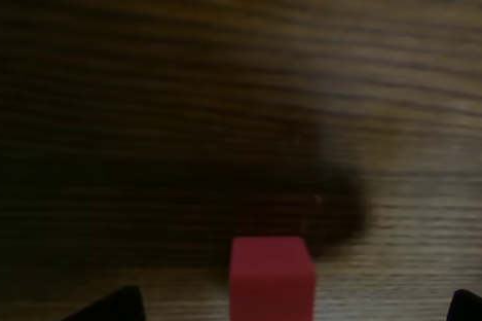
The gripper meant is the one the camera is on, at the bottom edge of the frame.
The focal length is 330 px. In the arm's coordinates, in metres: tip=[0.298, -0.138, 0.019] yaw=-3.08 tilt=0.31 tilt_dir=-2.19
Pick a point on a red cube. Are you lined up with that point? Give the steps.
Red cube: pixel (269, 288)
Going straight down, the gripper lands at: (292, 309)
Error right in the picture ≈ -0.007 m
Error up in the picture ≈ 0.007 m
Picture right, in the arm's axes = (cos(yaw), sin(yaw)) = (cos(-3.08), sin(-3.08)) = (-0.998, -0.062)
Picture up, in the arm's axes = (-sin(yaw), cos(yaw)) = (0.062, -0.998)
Move = error right · picture right + error up · picture up = -0.007 · (-0.998, -0.062) + 0.007 · (0.062, -0.998) = (0.007, -0.007) m
Goal = tip + move = (0.298, -0.138) + (0.007, -0.007) = (0.305, -0.145) m
Distance to move = √(0.007² + (-0.007)²) = 0.010 m
Lined up (within 0.02 m)? 0.010 < 0.02, so yes
